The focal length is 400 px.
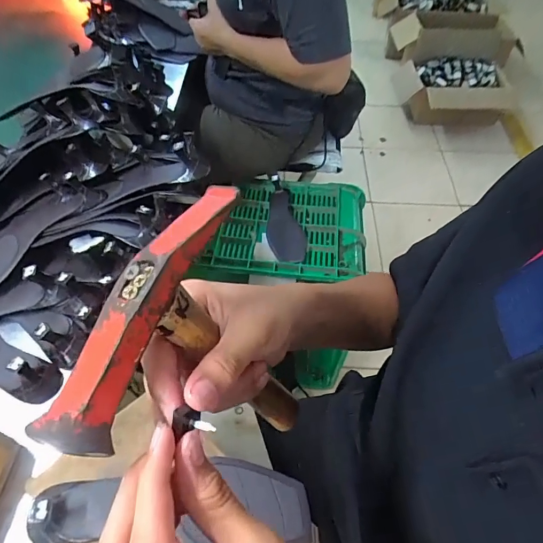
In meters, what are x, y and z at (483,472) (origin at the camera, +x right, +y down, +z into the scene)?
(0.124, 0.117, 0.233)

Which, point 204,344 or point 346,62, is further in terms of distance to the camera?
point 346,62

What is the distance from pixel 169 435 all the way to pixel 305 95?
809 mm

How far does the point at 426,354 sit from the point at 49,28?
133.9 centimetres

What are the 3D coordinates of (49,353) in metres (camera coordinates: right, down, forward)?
(-0.263, 0.097, 0.474)

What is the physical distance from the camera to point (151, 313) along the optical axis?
0.187 m

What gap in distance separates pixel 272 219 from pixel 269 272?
134 mm

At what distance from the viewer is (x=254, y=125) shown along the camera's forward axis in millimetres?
903

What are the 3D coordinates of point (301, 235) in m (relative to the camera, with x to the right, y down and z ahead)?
(0.068, -0.081, 0.900)

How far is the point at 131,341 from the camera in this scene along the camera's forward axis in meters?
0.180

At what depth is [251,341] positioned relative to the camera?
23.2 centimetres

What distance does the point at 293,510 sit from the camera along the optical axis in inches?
14.03

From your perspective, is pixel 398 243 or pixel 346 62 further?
pixel 398 243

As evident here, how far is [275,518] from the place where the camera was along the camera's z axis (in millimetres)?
352

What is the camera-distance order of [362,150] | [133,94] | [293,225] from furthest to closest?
[362,150]
[293,225]
[133,94]

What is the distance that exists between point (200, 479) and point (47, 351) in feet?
1.245

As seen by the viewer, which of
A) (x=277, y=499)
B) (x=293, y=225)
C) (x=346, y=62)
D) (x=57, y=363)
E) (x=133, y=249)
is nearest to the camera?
(x=277, y=499)

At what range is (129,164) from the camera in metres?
0.600

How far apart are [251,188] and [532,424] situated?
86.2cm

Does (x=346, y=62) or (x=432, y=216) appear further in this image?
(x=432, y=216)

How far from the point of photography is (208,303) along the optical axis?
245mm

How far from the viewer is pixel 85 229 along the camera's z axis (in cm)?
52.5

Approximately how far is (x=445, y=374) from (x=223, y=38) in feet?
2.639
